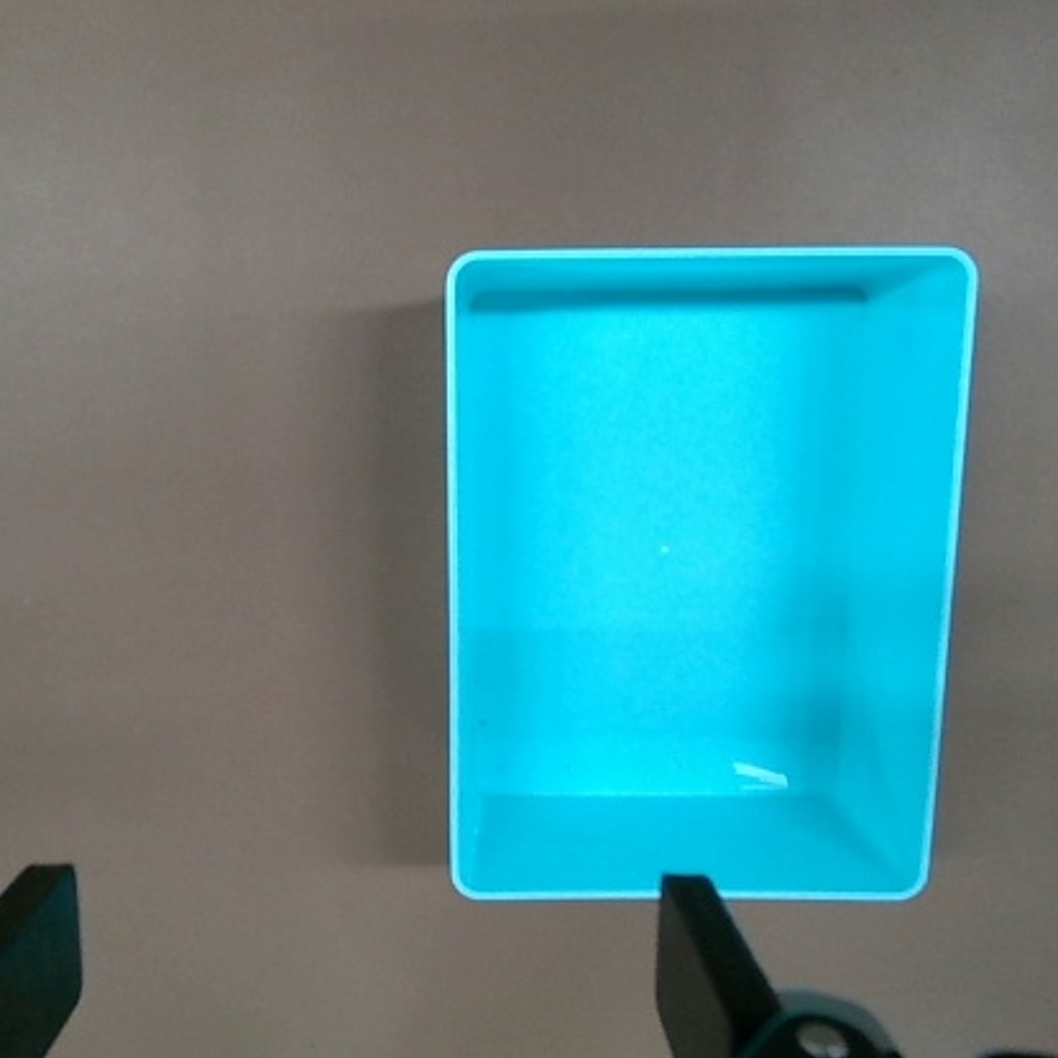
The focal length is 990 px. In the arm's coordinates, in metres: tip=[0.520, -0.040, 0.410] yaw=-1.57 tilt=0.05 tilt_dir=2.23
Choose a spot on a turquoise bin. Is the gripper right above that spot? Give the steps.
Turquoise bin: at (706, 443)
Where the gripper would land: (441, 559)
Gap right in the image ≈ 0.145 m
Gap up in the image ≈ 0.048 m
Image right, in the arm's axes = (cos(yaw), sin(yaw)) = (cos(-1.57), sin(-1.57)) = (0.001, -1.000)
Image up, in the arm's axes = (-sin(yaw), cos(yaw)) = (1.000, 0.001)
Move = gap right × image right + gap up × image up = 0.145 × (0.001, -1.000) + 0.048 × (1.000, 0.001) = (0.048, -0.145) m
New position = tip + move = (0.520, -0.040) + (0.048, -0.145) = (0.568, -0.185) m
Distance to move = √(0.048² + (-0.145)²) = 0.153 m
Lined up (within 0.02 m)? 0.153 ≥ 0.02, so no
